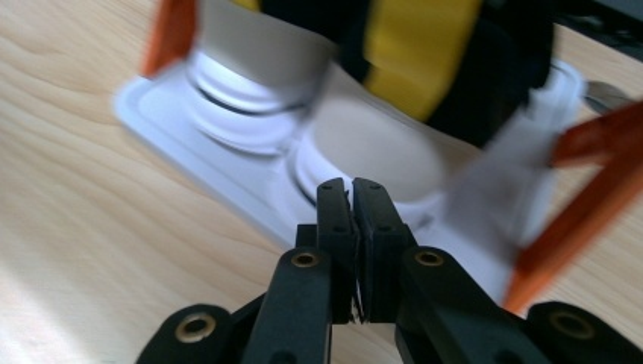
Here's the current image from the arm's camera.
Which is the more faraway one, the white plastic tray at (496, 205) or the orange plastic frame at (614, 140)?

the white plastic tray

